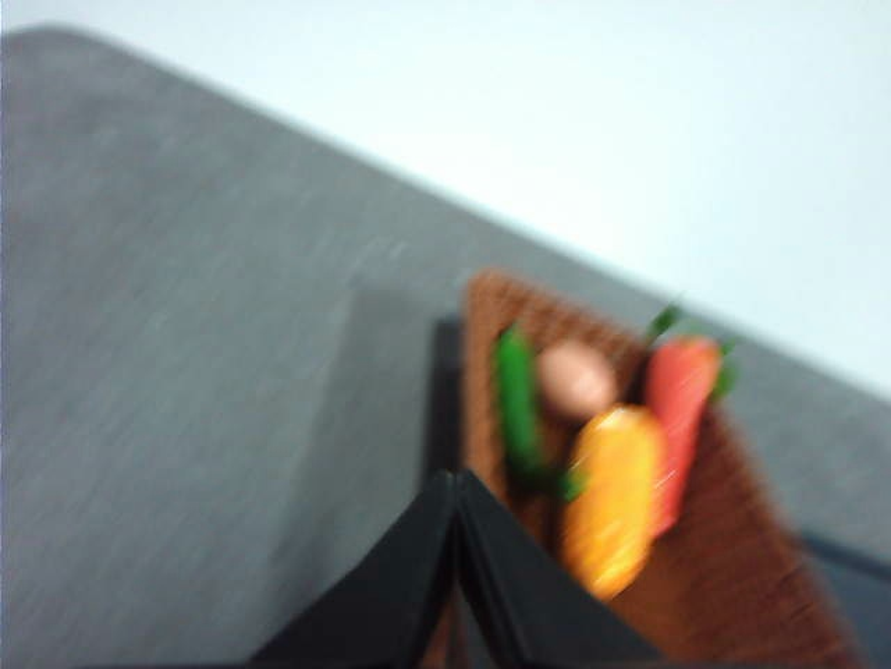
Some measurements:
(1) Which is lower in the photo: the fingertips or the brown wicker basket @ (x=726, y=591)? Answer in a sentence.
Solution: The brown wicker basket @ (x=726, y=591) is lower in the photo.
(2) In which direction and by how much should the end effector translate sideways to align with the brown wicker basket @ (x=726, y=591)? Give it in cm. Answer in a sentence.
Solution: The TCP must translate sideways to align with the brown wicker basket @ (x=726, y=591), by 14.2 cm right.
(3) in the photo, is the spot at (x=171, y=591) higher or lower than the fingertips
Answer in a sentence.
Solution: In the photo, the spot at (x=171, y=591) appears lower than the fingertips.
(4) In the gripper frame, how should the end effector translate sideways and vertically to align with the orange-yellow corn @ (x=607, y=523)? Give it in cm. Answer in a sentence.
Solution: To center the orange-yellow corn @ (x=607, y=523) on the tool axis, the gripper moves 7.0 cm right and 11.6 cm down.
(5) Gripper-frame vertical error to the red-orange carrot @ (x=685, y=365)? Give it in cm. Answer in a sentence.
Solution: The up/down move of the end effector in its own frame that lines it up with the red-orange carrot @ (x=685, y=365) is 10.0 cm down.
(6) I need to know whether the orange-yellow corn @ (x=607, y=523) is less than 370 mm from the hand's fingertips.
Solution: Yes
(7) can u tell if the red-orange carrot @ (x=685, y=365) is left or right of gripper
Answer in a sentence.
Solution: Horizontally, the red-orange carrot @ (x=685, y=365) is offset from the gripper to the right.
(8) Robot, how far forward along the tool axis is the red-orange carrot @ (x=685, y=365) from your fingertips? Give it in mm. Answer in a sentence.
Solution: The remaining forward travel before the fingers are even with the red-orange carrot @ (x=685, y=365) is 292 mm.
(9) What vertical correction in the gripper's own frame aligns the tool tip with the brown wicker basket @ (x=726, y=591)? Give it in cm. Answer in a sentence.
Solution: The up/down offset of the brown wicker basket @ (x=726, y=591) from the tool axis, in the end effector's frame, is 17.4 cm down.
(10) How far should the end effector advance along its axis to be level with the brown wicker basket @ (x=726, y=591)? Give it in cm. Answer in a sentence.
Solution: Along the gripper's pointing direction, the brown wicker basket @ (x=726, y=591) lies ahead of the fingertips by 16.3 cm.
